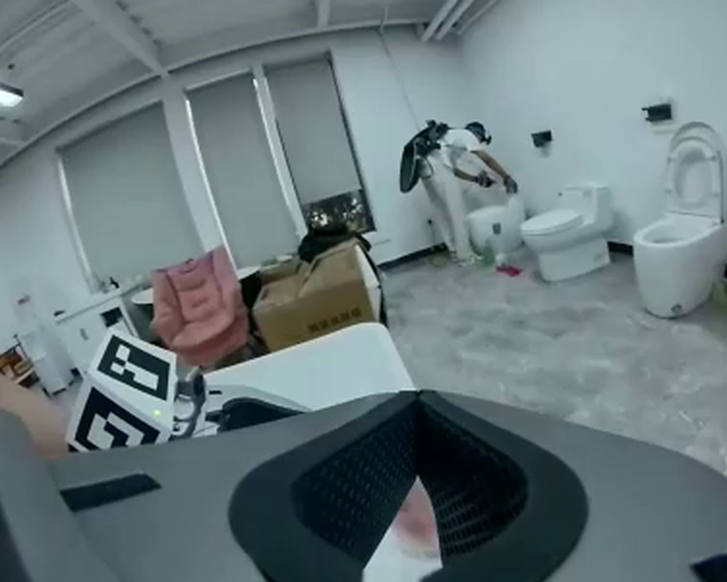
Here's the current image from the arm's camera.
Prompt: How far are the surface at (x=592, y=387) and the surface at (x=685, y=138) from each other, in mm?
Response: 1463 millimeters

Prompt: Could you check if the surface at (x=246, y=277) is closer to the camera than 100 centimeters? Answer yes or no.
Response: no

